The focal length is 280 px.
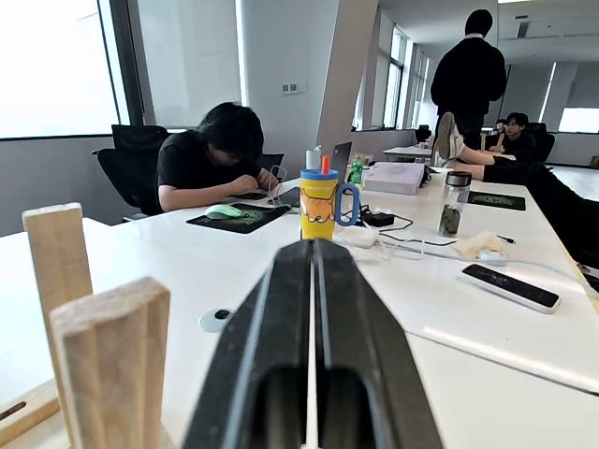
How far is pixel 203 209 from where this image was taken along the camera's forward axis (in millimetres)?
1051

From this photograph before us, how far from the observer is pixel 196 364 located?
368 millimetres

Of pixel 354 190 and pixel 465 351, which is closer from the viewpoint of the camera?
pixel 465 351

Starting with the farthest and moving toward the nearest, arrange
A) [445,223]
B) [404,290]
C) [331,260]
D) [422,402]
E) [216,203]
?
[216,203]
[445,223]
[404,290]
[331,260]
[422,402]

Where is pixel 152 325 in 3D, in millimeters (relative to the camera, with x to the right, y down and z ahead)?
(-58, 33, 109)

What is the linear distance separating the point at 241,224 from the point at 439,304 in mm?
607

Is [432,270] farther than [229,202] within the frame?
No

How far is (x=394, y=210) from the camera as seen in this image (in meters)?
1.080

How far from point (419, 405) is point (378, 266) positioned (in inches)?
23.87

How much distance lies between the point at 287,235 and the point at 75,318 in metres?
0.724

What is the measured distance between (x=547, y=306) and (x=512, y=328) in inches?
3.94

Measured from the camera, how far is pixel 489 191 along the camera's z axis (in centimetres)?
138.2

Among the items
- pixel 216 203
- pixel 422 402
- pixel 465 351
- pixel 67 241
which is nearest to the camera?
pixel 422 402

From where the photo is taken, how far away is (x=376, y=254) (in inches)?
27.20

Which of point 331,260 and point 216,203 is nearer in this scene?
point 331,260

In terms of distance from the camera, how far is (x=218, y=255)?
2.222ft

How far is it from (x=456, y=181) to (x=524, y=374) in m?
0.528

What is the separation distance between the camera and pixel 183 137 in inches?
45.45

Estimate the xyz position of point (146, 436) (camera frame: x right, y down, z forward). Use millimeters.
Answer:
(-78, 98, 140)

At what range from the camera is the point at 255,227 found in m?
0.869

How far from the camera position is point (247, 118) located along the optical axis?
1.123 meters

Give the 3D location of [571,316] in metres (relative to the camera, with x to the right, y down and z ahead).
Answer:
(0.450, 0.131, 0.474)

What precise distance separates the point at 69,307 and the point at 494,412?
0.398m
